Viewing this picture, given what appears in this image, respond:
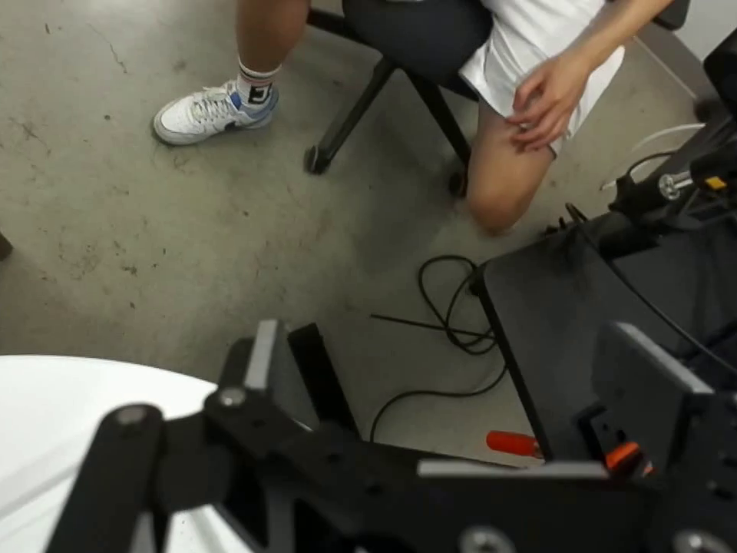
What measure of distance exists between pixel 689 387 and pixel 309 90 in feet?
4.953

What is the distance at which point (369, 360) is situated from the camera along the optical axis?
144.2 cm

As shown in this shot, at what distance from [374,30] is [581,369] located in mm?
705

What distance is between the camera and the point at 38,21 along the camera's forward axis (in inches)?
51.37

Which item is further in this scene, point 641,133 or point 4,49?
point 641,133

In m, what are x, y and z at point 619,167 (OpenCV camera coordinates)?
(0.816, -0.358, 1.903)

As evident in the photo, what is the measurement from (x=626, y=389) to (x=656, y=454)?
0.057 feet

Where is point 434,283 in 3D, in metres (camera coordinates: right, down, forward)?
(0.177, 0.018, 1.558)

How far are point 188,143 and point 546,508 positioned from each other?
1.391 m

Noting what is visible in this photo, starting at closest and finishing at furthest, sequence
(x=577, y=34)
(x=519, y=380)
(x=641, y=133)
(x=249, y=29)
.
1. (x=519, y=380)
2. (x=577, y=34)
3. (x=249, y=29)
4. (x=641, y=133)

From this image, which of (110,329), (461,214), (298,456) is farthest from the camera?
(461,214)

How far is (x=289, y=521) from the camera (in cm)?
9.5

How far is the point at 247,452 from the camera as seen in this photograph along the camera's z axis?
0.100 meters

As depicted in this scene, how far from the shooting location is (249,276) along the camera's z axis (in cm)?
135.8

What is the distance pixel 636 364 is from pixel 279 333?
9.0 cm

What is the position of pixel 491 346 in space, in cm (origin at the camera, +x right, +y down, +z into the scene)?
(33.7, 19.2, 158.1)

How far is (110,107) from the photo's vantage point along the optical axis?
4.332 ft

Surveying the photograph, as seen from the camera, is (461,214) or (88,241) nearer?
(88,241)

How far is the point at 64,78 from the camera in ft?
4.256

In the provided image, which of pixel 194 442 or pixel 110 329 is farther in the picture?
pixel 110 329

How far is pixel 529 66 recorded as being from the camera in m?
0.915

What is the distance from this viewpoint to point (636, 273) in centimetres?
59.1

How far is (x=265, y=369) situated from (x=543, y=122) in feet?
2.746
